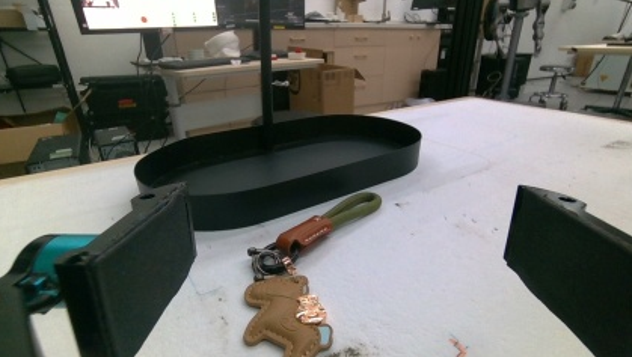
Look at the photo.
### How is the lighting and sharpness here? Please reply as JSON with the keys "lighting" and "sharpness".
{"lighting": "fairly even indoor light", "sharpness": "main objects reasonably clear, background softer"}

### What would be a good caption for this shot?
A robot gripper faces an animal-shaped keychain lying in front of a black oval tray.

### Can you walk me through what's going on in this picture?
A keychain with a brown animal-shaped charm and a green loop strap lies on a white tabletop, between two black gripper jaws. Behind it sits a black oval tray with an upright post. The background looks like a workshop or lab, with cabinets, a cardboard box, screens and other equipment.

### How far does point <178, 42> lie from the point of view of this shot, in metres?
approximately 2.15 m

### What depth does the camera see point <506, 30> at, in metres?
approximately 2.94 m

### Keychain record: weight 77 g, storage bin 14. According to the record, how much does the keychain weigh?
77 g

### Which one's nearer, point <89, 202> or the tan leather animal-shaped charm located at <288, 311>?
the tan leather animal-shaped charm located at <288, 311>

